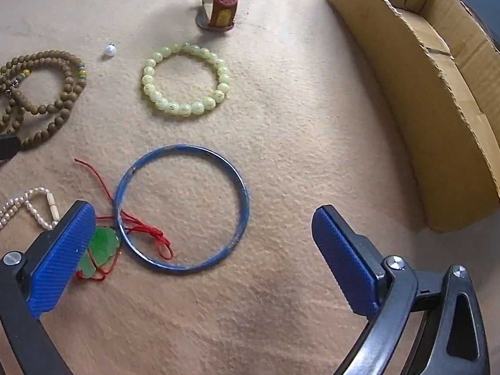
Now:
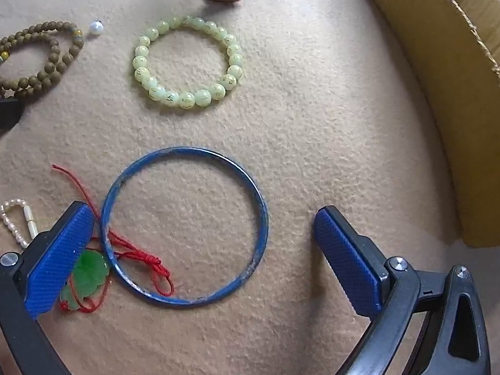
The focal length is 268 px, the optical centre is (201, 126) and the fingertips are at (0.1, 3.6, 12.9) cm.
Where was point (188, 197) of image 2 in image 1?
[185, 183]
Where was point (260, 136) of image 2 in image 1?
[242, 138]
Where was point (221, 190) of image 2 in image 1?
[211, 178]
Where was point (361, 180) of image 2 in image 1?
[327, 173]
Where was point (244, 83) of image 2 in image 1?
[230, 97]
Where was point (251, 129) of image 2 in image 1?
[236, 132]
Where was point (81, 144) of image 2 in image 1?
[99, 142]
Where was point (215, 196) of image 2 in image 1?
[206, 183]
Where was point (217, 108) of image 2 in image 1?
[209, 116]
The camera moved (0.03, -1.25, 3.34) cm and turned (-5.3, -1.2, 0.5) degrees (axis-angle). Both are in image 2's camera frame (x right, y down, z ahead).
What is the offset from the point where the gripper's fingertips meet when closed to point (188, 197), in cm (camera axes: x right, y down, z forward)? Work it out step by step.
Same point in image 1: (185, 183)
Lens distortion: small
Corrected for the turn = (185, 183) rotated by (5.3, 1.2, -0.5) degrees = (191, 158)
Shift in y = 158 - 197 = -39 px
Pixels from centre = 158 - 126 = 32 px
Depth = (focal length * move down - pixels from centre * move ahead) / shift = (268 * (-1.25) - 32 * 3.34) / (-39) = (-335 - 106.88) / (-39) = -441.88 / (-39) = 11.3 cm
Right of the camera = (x - centre x) * depth / focal length = (188 - 201) * 11.3 / 268 = -0.5 cm
Down from the camera = (y - centre y) * depth / focal length = (197 - 126) * 11.3 / 268 = 3.0 cm
From the fingertips = (right, down, depth) - fingertips = (-0.5, 3.0, 11.3) - (0.1, 3.6, 12.9) = (-0.6, -0.6, -1.6) cm
Would the fingertips close on that exact spot? yes
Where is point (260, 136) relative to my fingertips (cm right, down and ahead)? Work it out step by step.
Same point in image 1: (242, 138)
Lens distortion: small
Corrected for the turn = (242, 138) rotated by (5.3, 1.2, -0.5) degrees = (248, 113)
Shift in y = 113 - 136 = -23 px
Pixels from centre = 113 - 126 = -13 px
Depth = (focal length * move down - pixels from centre * move ahead) / shift = (268 * (-1.25) - (-13) * 3.34) / (-23) = (-335 - (-43.42)) / (-23) = -291.58 / (-23) = 12.7 cm
Right of the camera = (x - centre x) * depth / focal length = (260 - 201) * 12.7 / 268 = 2.8 cm
Down from the camera = (y - centre y) * depth / focal length = (136 - 126) * 12.7 / 268 = 0.5 cm
From the fingertips = (right, down, depth) - fingertips = (2.8, 0.5, 12.7) - (0.1, 3.6, 12.9) = (2.7, -3.1, -0.2) cm
Would the fingertips close on that exact spot? no
